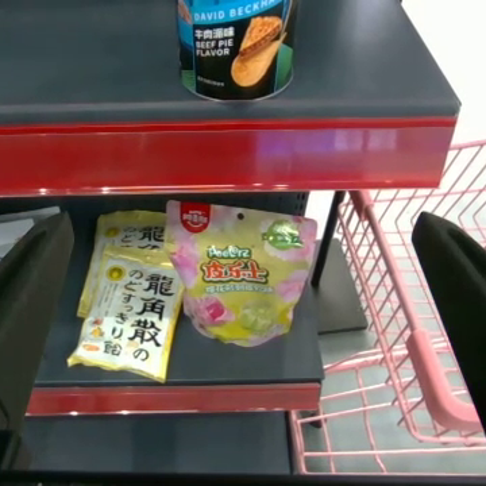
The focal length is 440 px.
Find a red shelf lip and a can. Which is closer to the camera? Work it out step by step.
Red shelf lip: pixel (161, 398), depth ≈ 59.4 cm
Can: pixel (236, 33), depth ≈ 22.1 cm
Comparison: 22.1 < 59.4
Closer: can
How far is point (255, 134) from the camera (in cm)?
25.7
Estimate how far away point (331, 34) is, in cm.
28.8
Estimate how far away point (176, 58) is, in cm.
28.2
